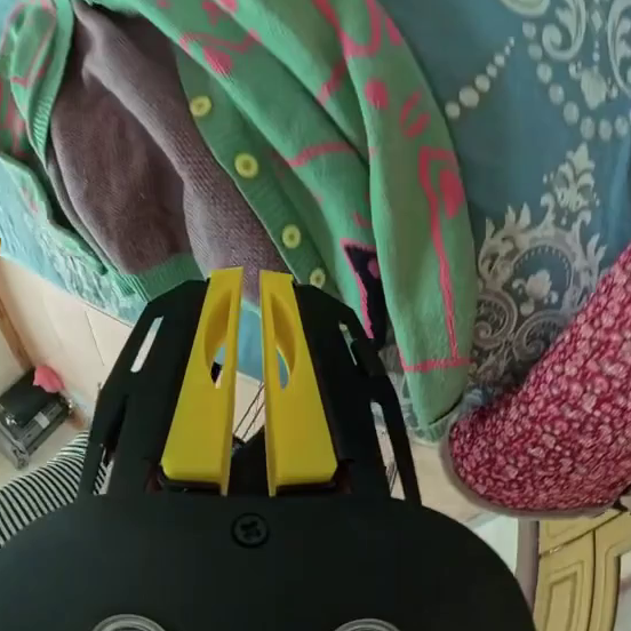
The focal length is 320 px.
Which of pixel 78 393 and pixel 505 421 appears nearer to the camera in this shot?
pixel 505 421

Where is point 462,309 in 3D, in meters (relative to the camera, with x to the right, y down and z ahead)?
(0.150, -0.004, 0.313)

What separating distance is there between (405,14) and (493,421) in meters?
0.437

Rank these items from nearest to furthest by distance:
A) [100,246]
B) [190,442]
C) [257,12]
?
[190,442] < [257,12] < [100,246]

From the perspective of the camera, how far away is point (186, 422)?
0.066 meters

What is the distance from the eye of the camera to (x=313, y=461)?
0.066m

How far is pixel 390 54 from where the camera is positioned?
0.679 feet

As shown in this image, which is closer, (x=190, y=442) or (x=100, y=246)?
(x=190, y=442)

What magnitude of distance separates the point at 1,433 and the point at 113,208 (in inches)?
167.82

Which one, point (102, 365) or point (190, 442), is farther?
point (102, 365)

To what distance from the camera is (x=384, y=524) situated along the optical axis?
0.053 meters

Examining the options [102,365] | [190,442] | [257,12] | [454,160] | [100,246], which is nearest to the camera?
[190,442]

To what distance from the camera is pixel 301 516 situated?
51 millimetres

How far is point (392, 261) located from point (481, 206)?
0.114 metres

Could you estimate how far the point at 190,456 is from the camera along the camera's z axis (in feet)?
0.200

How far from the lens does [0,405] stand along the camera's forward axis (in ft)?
8.134

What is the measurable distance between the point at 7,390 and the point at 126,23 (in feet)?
14.127

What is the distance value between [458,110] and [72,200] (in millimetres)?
507

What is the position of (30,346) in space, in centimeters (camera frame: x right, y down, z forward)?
(-313.3, 44.8, 262.9)

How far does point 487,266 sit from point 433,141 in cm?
15.2

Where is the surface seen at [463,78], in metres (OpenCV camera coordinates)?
(0.148, -0.208, 0.231)

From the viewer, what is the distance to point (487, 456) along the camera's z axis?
344 mm

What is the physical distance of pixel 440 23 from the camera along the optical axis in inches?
8.11
